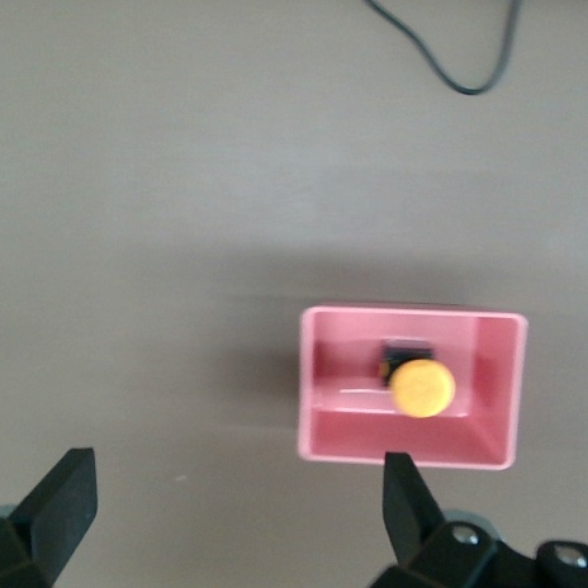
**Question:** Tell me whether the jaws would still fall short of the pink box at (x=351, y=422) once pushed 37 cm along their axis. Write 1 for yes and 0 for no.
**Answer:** 0

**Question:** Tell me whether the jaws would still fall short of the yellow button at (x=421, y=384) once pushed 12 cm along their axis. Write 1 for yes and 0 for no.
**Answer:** 1

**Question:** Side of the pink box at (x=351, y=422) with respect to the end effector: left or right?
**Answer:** right

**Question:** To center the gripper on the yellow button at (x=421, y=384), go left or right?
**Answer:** right

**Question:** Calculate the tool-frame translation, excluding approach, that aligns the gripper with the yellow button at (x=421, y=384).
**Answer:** right 10.6 cm, down 2.2 cm

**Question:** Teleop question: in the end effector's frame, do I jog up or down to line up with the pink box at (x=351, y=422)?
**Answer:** down

